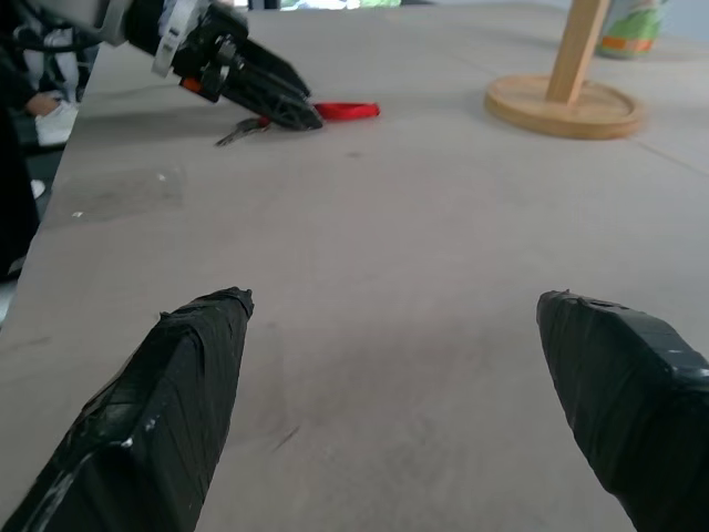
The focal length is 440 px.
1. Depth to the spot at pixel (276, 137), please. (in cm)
30.1
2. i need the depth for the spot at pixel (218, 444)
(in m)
0.082
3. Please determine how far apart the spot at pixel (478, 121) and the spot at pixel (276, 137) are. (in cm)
15.4
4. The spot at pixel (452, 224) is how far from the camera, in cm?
22.2
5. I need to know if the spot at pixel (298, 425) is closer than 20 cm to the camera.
Yes.
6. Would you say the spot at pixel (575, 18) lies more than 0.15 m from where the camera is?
Yes.
